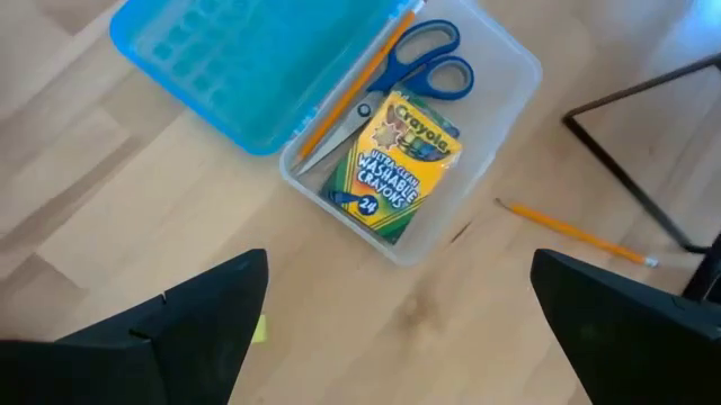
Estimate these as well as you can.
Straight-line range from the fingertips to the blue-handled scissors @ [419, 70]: 259 millimeters.
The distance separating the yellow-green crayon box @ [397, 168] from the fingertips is 180 millimeters.
